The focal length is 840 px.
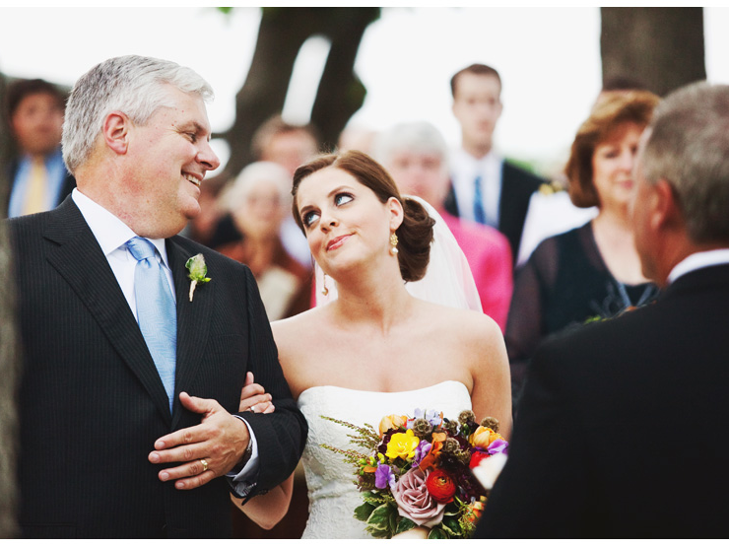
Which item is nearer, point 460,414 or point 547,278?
point 460,414

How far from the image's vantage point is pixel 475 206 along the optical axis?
607cm

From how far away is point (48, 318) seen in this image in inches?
120

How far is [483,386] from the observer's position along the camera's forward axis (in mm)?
4218

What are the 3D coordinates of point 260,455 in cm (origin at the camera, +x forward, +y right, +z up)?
(329, -41, -72)

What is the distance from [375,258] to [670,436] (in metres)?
2.37

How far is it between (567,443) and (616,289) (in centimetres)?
330

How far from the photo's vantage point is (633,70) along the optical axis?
21.2 feet

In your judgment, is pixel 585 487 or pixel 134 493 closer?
pixel 585 487

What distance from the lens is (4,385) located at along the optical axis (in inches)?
76.7

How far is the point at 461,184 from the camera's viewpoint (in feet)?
20.1

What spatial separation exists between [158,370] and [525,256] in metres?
3.20

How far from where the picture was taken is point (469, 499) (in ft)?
11.2

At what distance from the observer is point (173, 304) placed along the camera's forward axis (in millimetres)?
3434

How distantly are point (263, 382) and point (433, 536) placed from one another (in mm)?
967

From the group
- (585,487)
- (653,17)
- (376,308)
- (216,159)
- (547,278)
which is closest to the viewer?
(585,487)

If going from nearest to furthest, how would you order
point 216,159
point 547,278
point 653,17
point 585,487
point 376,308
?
1. point 585,487
2. point 216,159
3. point 376,308
4. point 547,278
5. point 653,17

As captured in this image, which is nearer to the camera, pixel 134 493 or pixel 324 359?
pixel 134 493

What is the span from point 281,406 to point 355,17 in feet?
28.8

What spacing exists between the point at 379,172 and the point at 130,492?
2.12m

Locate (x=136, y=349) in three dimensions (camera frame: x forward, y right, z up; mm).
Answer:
(3120, -850, -283)

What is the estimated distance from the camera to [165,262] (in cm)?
355

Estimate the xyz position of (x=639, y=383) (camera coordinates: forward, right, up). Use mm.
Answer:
(2072, 681, -273)
